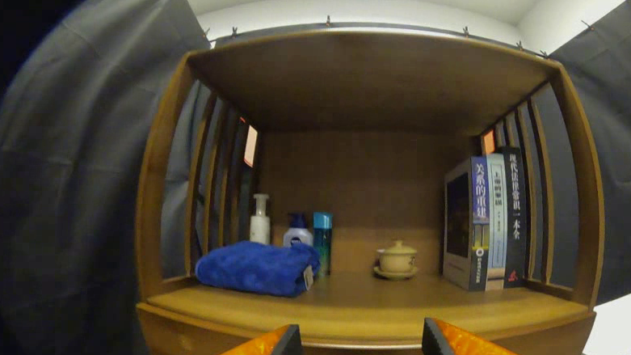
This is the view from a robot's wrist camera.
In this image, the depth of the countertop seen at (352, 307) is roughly 0.30 m.
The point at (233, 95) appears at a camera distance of 0.51 m.
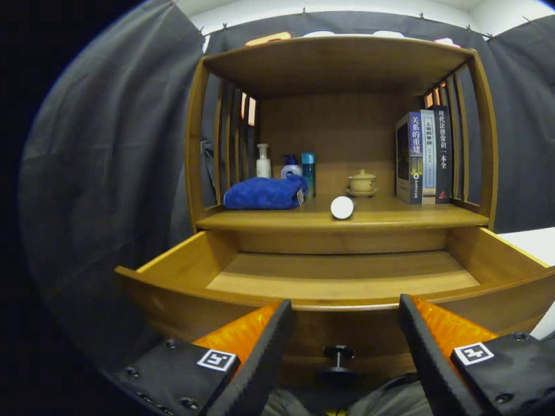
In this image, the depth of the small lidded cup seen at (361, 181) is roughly 0.55 m.
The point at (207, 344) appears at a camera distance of 0.09 m.
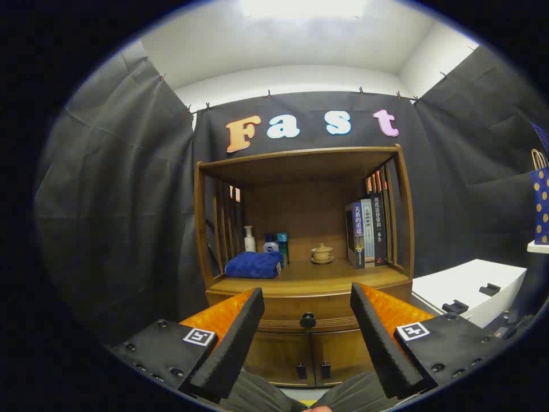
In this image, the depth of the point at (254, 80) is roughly 1.35 m.
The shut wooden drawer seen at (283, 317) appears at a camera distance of 0.41 m.
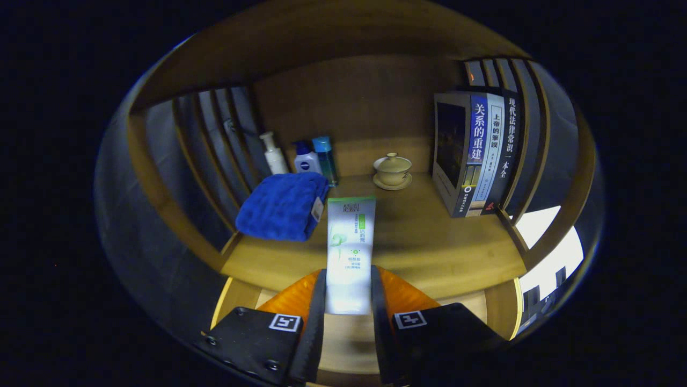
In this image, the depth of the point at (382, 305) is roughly 0.08 m.
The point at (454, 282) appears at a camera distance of 0.20 m.
